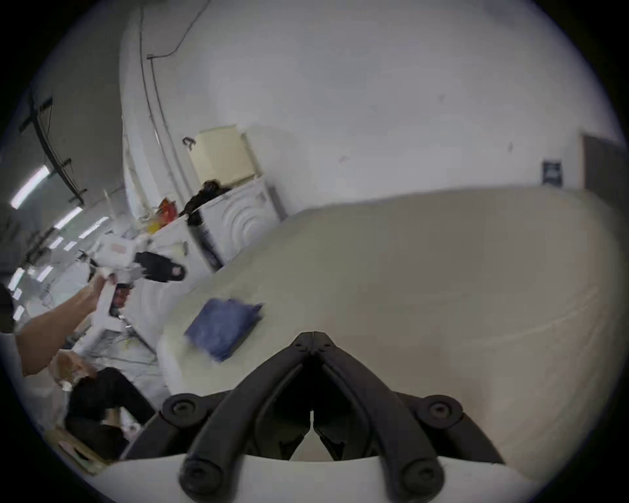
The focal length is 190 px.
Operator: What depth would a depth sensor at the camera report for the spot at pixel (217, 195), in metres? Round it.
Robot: ~1.01 m
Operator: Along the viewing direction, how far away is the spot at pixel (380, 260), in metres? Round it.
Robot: ~0.47 m
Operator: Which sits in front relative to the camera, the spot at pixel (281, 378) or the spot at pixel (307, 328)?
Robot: the spot at pixel (281, 378)
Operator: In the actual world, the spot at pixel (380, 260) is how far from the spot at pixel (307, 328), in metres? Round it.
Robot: ~0.25 m
